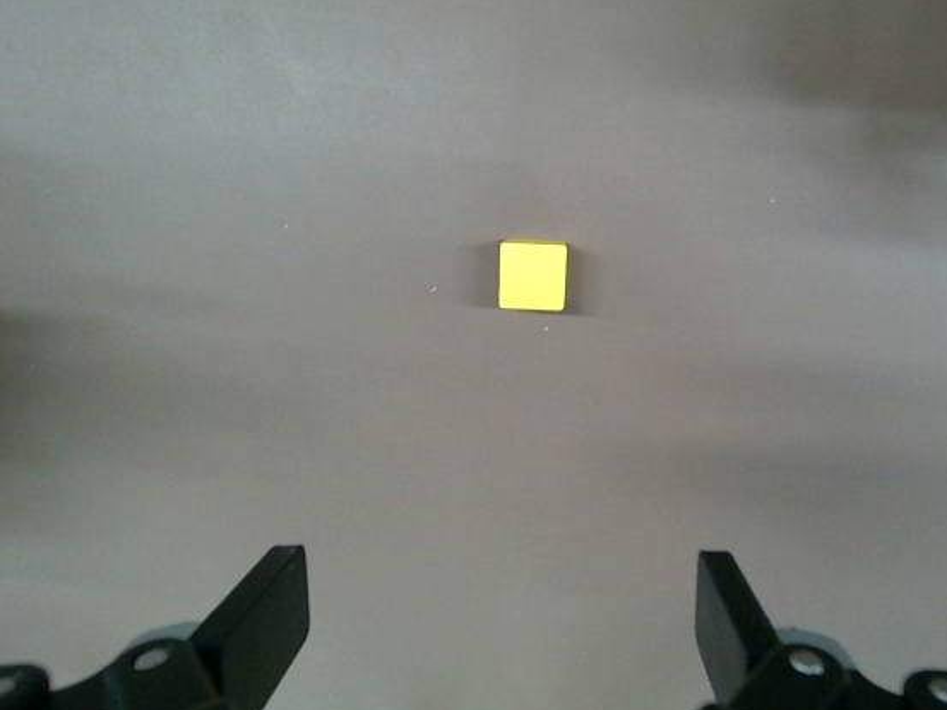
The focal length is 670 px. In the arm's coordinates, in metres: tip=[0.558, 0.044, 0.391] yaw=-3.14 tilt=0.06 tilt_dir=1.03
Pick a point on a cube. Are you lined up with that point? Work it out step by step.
Cube: pixel (533, 276)
Going straight down, the gripper lands at: (549, 318)
Offset right in the picture ≈ -0.010 m
Offset up in the picture ≈ 0.041 m
Picture right, in the arm's axes = (cos(yaw), sin(yaw)) = (cos(-3.14), sin(-3.14)) = (-1.000, -0.002)
Picture up, in the arm's axes = (-sin(yaw), cos(yaw)) = (0.002, -1.000)
Move = offset right · picture right + offset up · picture up = -0.010 · (-1.000, -0.002) + 0.041 · (0.002, -1.000) = (0.010, -0.041) m
New position = tip + move = (0.558, 0.044) + (0.010, -0.041) = (0.568, 0.003) m
Length of the move = √(0.010² + (-0.041)²) = 0.042 m
Lined up (within 0.02 m)? 0.042 ≥ 0.02, so no
